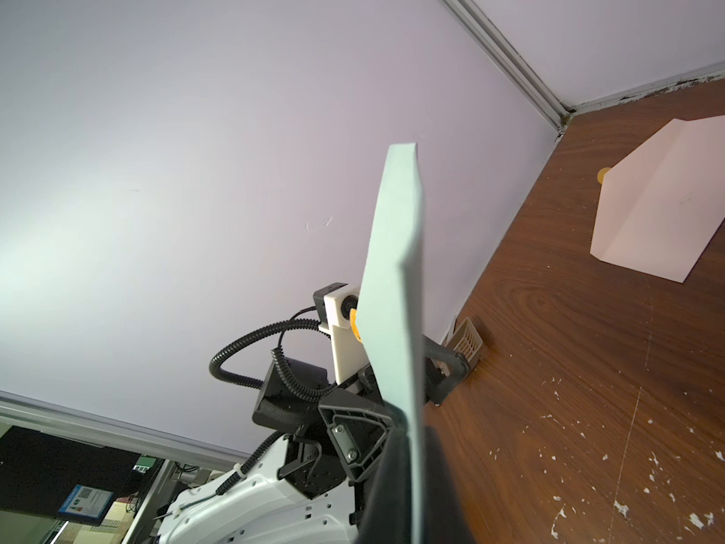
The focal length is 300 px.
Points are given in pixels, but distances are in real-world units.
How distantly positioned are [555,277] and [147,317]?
77.2cm

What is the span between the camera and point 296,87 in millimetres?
597

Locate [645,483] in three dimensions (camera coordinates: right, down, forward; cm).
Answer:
(29.7, 20.7, 28.1)

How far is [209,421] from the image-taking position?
0.71m

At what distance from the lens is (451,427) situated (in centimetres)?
56.4

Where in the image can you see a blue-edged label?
[84, 504]

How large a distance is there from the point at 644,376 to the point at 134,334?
83.7 cm

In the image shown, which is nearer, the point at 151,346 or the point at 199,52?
the point at 199,52

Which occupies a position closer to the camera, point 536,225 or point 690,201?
point 690,201

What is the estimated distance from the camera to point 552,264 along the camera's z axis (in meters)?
0.53

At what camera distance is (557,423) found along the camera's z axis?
0.39m

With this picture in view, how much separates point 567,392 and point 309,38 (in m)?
0.71

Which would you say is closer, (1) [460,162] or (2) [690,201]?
(2) [690,201]

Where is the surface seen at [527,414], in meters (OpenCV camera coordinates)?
(0.255, 0.204, 0.438)

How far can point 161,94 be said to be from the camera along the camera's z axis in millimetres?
562

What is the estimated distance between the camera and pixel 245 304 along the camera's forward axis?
0.67 m

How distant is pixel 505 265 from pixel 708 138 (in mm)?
366

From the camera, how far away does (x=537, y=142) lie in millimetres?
677
